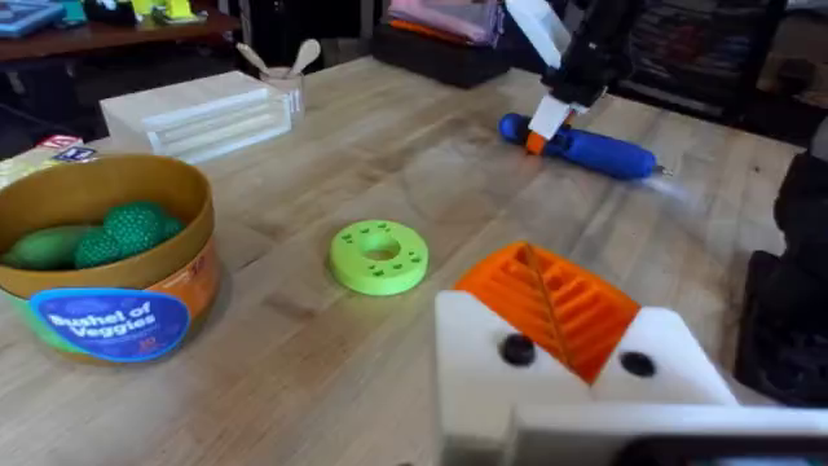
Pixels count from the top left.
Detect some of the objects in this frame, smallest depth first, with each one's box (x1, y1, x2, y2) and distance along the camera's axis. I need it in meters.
green toy vegetable: [74, 228, 123, 269]; 0.275 m
green toy vegetable: [104, 202, 167, 258]; 0.286 m
brown toy basket: [0, 155, 219, 361]; 0.299 m
green toy vegetable: [1, 225, 92, 271]; 0.300 m
green toy vegetable: [162, 216, 184, 241]; 0.309 m
green ring: [329, 220, 428, 295]; 0.428 m
white box: [101, 71, 291, 163]; 0.543 m
wooden spoon: [237, 43, 276, 78]; 0.630 m
wooden spoon: [283, 39, 321, 79]; 0.637 m
clear cup: [260, 67, 305, 123]; 0.644 m
black box: [370, 25, 510, 88]; 0.808 m

